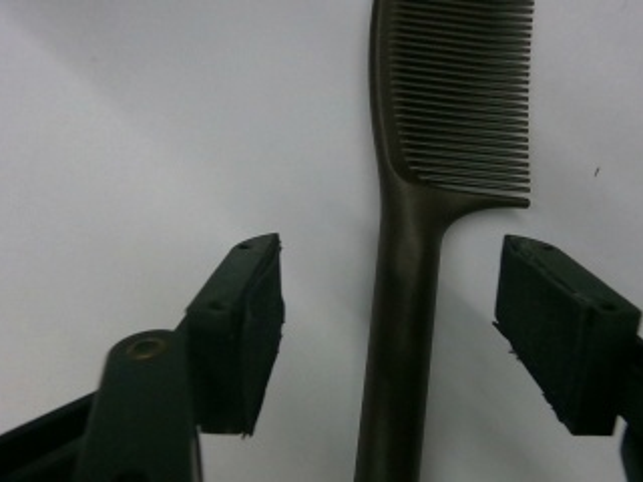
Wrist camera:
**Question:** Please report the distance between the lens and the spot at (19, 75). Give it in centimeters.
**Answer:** 15.5 cm.

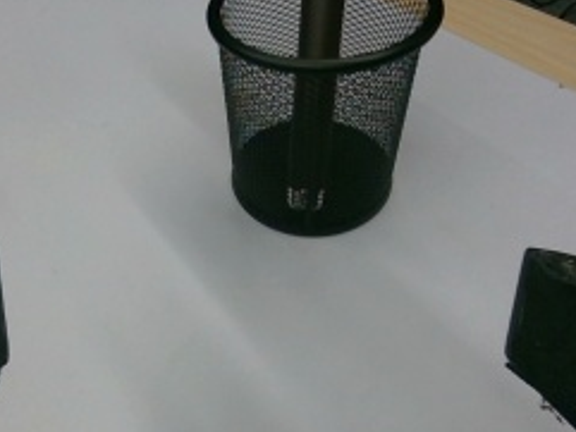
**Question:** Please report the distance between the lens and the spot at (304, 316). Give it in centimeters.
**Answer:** 22.7 cm.

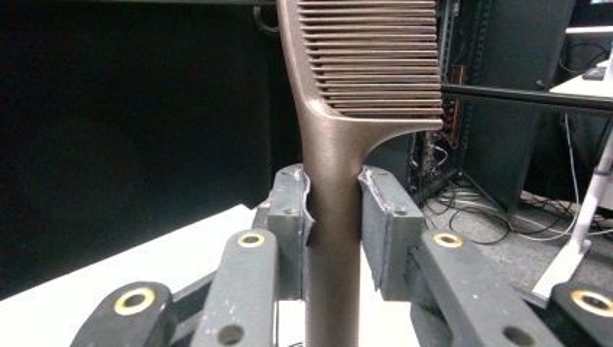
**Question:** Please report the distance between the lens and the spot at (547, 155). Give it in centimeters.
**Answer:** 145.8 cm.

